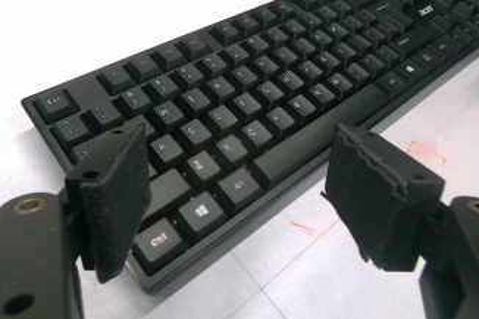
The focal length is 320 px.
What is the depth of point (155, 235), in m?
0.141
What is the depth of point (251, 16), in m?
0.236
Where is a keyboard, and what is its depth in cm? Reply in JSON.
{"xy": [240, 93], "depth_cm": 19.6}
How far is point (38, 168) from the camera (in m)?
0.173
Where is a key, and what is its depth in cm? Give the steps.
Pixel: (200, 216)
Opposite edges: (183, 229), (217, 204)
Size in pixels = sqrt((217 - 183)^2 + (229 - 204)^2) = 42 px
Real size ≈ 2.0 cm
Distance = focal length * real size / size in pixels = 320 * 2.0 / 42 = 15.2 cm
